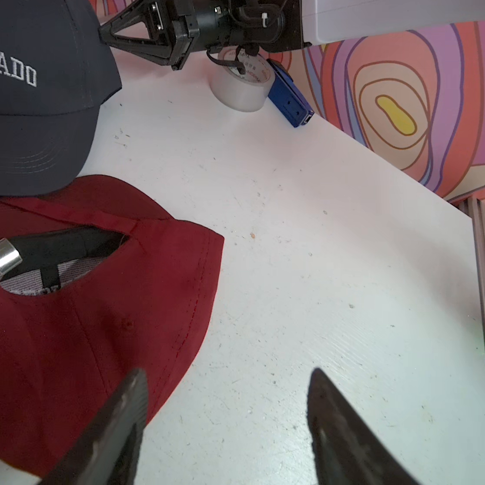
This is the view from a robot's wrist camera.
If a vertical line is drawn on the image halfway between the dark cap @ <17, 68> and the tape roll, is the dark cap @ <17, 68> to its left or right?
left
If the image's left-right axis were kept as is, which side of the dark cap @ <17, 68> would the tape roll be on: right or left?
right
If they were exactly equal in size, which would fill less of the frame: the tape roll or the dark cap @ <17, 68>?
the tape roll
